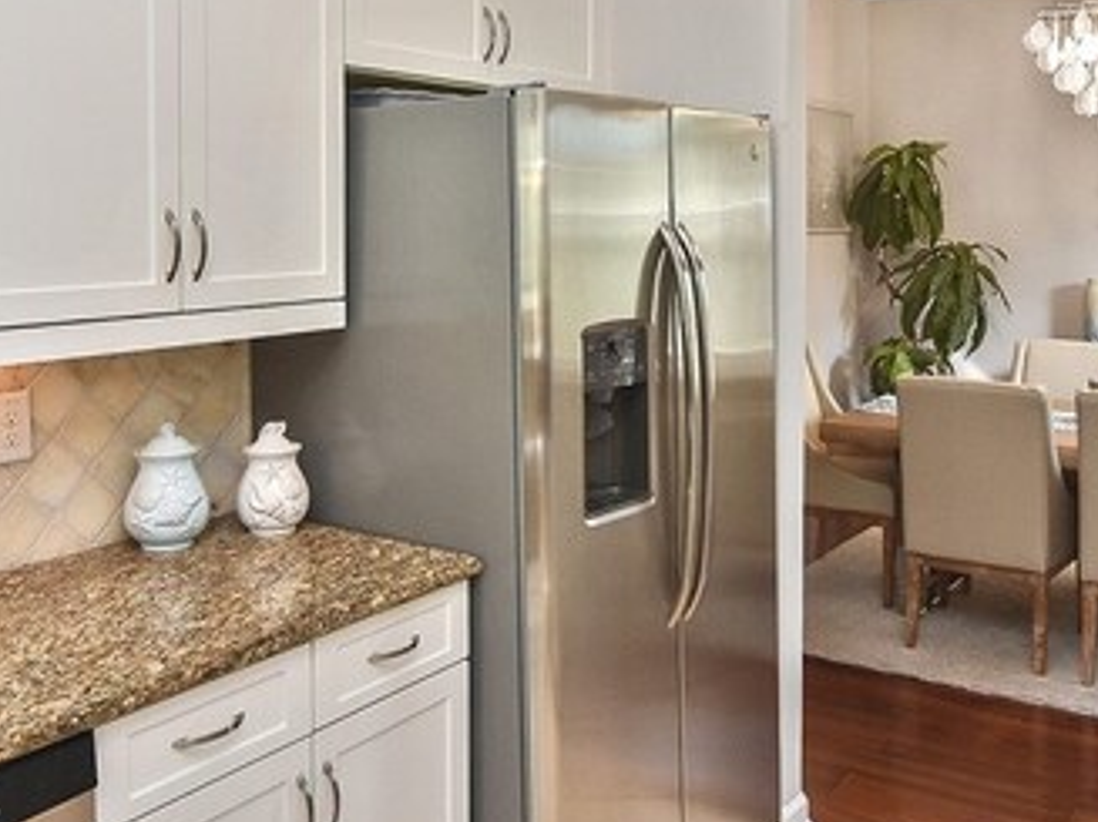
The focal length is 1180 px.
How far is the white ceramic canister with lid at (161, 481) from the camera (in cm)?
218.2
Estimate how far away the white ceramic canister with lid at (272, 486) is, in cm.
229.1
